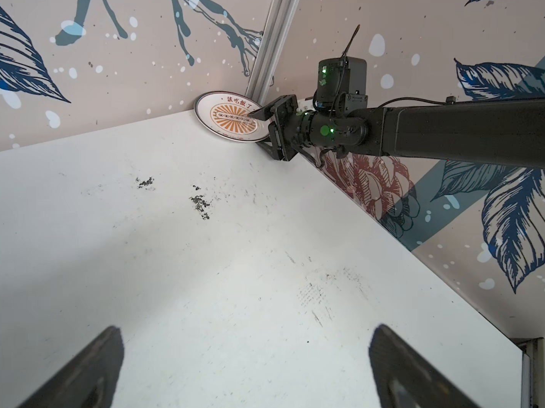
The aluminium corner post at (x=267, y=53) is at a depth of 60.8 centimetres.
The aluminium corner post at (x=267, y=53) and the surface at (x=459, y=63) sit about 37.9 centimetres from each other.
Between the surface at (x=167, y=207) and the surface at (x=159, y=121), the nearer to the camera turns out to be the surface at (x=167, y=207).
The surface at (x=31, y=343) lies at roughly 22.9 centimetres from the camera.
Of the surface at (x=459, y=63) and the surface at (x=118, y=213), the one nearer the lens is the surface at (x=118, y=213).
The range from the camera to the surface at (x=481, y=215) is 48.5 centimetres.
